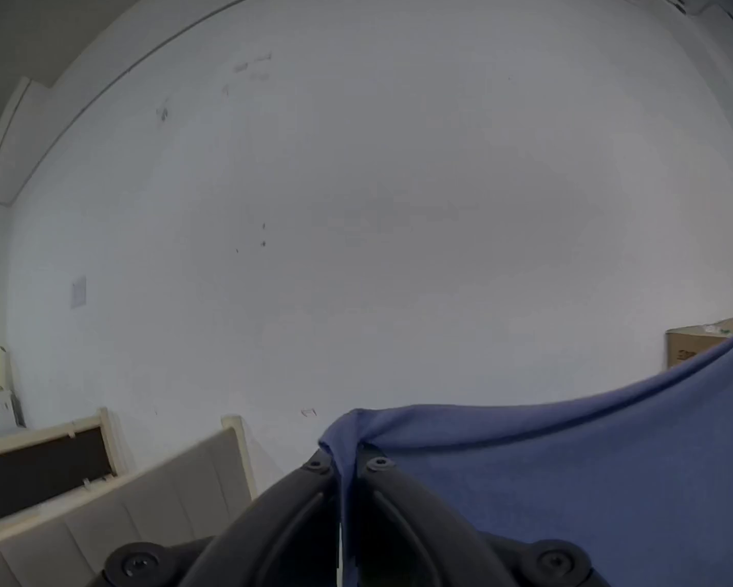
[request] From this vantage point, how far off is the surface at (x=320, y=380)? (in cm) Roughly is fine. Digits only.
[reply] 84
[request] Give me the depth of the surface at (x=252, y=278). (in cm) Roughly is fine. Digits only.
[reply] 91
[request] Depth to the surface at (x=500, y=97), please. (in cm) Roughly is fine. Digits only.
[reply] 83
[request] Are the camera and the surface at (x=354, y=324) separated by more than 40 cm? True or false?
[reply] True
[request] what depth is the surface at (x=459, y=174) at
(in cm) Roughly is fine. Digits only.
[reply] 83
